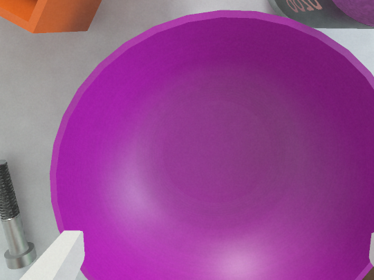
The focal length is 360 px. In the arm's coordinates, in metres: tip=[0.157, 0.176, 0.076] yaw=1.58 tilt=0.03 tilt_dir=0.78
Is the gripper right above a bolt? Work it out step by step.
Bolt: at (10, 217)
Where the gripper would land: (204, 132)
Gap right in the picture ≈ -0.121 m
Gap up in the picture ≈ -0.052 m
Picture right, in the arm's axes = (cos(yaw), sin(yaw)) = (cos(1.58), sin(1.58)) = (-0.009, 1.000)
Picture up, in the arm's axes = (-sin(yaw), cos(yaw)) = (-1.000, -0.009)
Move = gap right · picture right + gap up · picture up = -0.121 · (-0.009, 1.000) + (-0.052) · (-1.000, -0.009) = (0.053, -0.121) m
New position = tip + move = (0.157, 0.176) + (0.053, -0.121) = (0.210, 0.055) m
Distance to move = √(0.053² + (-0.121)²) = 0.132 m
Lined up (within 0.02 m)? 0.132 ≥ 0.02, so no
